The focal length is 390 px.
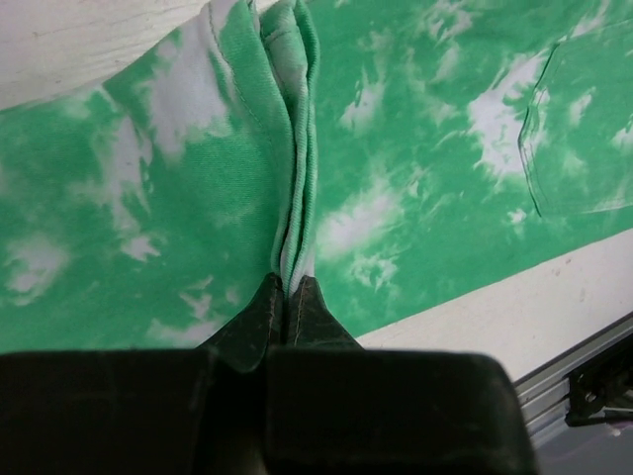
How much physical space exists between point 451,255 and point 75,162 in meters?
0.255

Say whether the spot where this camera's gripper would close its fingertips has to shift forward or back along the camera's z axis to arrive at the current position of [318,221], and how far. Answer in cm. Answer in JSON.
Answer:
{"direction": "forward", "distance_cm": 10.1}

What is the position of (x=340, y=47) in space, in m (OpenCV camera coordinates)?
(0.018, -0.112, 0.222)

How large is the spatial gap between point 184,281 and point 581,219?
327mm

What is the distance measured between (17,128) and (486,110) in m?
0.285

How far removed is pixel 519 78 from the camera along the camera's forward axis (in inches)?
10.82

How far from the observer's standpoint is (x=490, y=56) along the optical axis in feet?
0.848

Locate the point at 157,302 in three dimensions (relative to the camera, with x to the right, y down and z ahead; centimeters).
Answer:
(-8.8, 3.6, 22.6)

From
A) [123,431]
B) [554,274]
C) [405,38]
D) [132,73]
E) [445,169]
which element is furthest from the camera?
[554,274]

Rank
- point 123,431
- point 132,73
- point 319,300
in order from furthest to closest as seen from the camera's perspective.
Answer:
point 132,73 > point 319,300 > point 123,431

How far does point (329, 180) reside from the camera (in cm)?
24.1

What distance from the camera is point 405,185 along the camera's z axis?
0.872ft

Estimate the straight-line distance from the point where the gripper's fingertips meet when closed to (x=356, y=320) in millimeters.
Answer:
143

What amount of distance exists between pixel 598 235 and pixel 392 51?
258 millimetres

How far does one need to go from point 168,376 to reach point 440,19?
0.263 metres

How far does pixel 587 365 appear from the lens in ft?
1.393

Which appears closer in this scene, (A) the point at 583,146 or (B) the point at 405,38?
(B) the point at 405,38

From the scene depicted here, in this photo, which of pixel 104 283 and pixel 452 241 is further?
pixel 452 241

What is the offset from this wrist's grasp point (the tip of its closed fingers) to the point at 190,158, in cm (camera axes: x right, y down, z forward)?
(-5.5, -5.9, 4.7)

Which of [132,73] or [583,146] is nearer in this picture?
[132,73]

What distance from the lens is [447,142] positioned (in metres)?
0.269

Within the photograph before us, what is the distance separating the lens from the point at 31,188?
19.4 centimetres

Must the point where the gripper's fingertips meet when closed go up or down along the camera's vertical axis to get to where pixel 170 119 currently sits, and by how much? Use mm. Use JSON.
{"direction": "up", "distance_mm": 78}

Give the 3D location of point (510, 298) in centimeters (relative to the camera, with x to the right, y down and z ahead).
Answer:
(18.5, 5.2, 35.4)

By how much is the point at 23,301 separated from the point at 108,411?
222 millimetres

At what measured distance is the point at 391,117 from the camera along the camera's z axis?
0.800 ft

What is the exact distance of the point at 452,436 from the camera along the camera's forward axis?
0.030 metres
